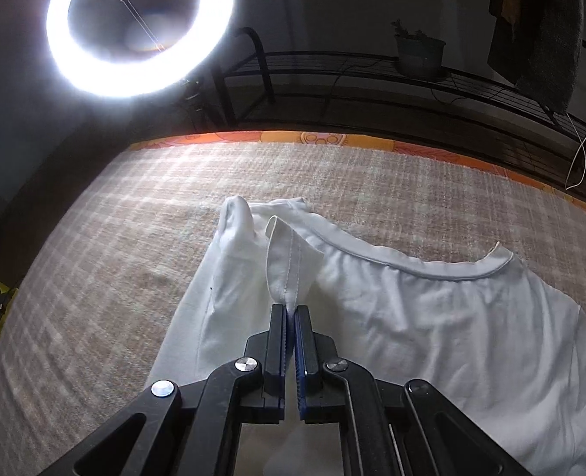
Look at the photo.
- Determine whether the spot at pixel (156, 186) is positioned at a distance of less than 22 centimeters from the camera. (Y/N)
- N.
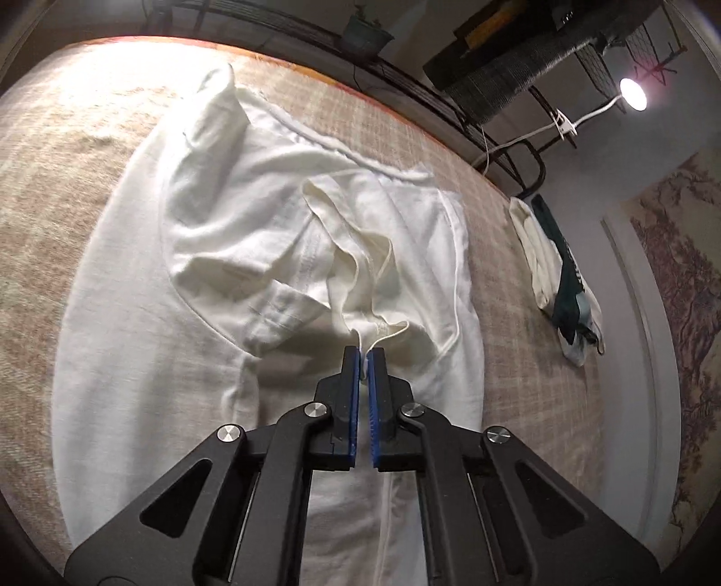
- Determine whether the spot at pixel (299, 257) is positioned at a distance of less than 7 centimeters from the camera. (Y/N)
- N.
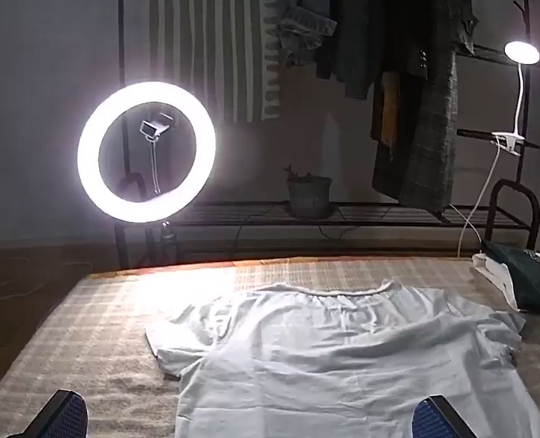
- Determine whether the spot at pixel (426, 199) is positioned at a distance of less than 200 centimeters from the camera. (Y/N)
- Y.
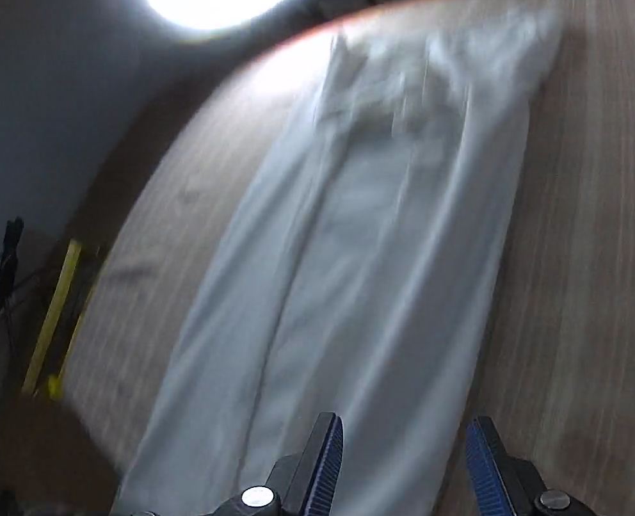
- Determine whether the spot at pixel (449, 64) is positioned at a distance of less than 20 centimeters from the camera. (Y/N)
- N.
